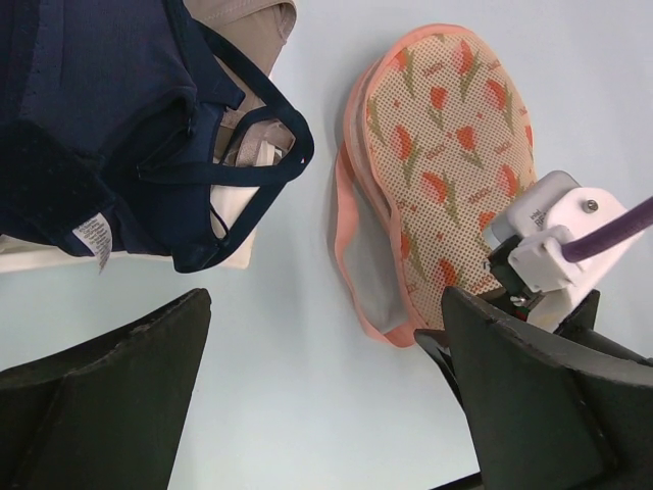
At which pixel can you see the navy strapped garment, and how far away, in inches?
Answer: column 103, row 123, 7.1 inches
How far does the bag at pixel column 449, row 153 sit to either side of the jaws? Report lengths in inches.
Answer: 4.6 inches right.
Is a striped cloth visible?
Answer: No.
